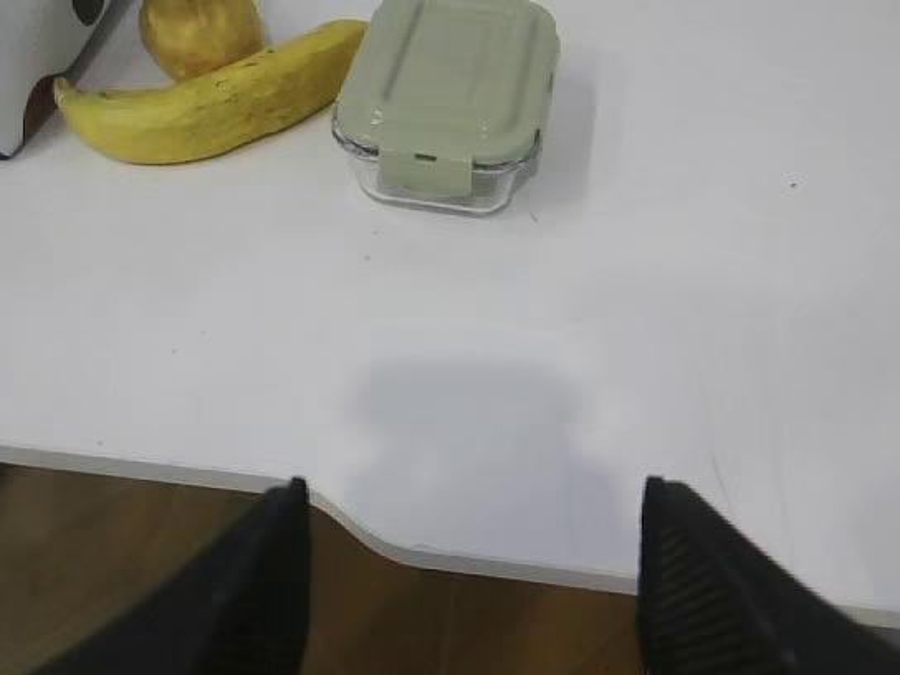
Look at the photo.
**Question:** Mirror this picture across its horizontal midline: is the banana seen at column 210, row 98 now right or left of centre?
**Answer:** left

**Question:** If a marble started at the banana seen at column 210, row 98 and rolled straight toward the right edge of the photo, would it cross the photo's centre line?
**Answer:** yes

